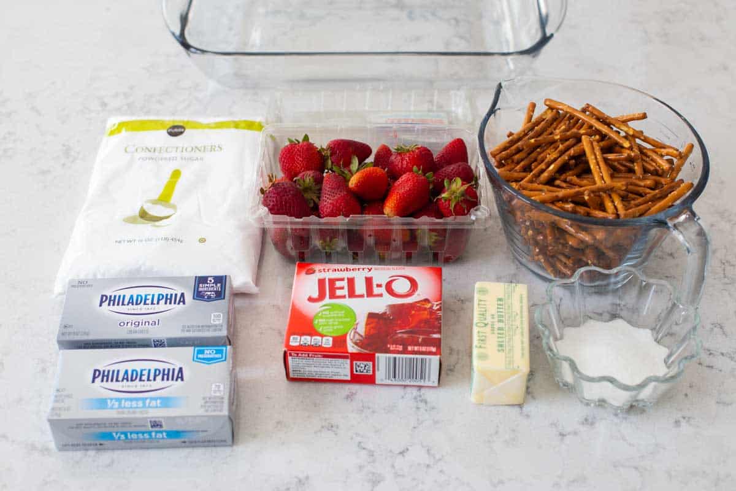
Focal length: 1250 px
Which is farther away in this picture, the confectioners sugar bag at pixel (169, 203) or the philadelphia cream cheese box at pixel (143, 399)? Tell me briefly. It's the confectioners sugar bag.
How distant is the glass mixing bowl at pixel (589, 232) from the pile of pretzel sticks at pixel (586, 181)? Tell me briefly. They're about 5.0 centimeters apart.
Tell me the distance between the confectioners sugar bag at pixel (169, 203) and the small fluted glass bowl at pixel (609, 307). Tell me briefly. approx 35.2 centimeters
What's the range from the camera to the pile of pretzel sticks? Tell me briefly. Approximately 92.0 centimeters.
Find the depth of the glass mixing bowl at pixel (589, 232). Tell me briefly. The glass mixing bowl at pixel (589, 232) sits about 88.7 centimeters away.
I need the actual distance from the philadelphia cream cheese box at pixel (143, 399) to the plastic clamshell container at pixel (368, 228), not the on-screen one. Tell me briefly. I'd say 21.2 centimeters.
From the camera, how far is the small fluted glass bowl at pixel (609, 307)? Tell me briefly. About 92.4 centimeters.
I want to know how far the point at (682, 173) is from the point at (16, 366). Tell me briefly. Just about 51.8 centimeters.
